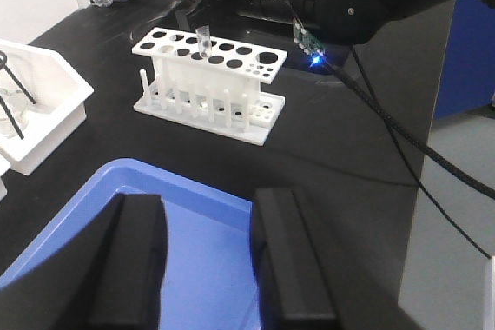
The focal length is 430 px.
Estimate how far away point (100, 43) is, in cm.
83.5
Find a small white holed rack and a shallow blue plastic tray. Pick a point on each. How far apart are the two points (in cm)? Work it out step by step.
Small white holed rack: at (212, 94), depth ~ 59.9 cm
Shallow blue plastic tray: at (210, 289), depth ~ 43.9 cm
Difference across the image ~ 20.6 cm
Depth difference = 59.9 - 43.9 = 16.0 cm
Straight-line distance = sqrt(difference across the image**2 + depth difference**2) = sqrt(20.6**2 + 16.0**2) = 26.1 cm
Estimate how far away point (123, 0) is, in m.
0.94
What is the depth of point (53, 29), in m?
0.89
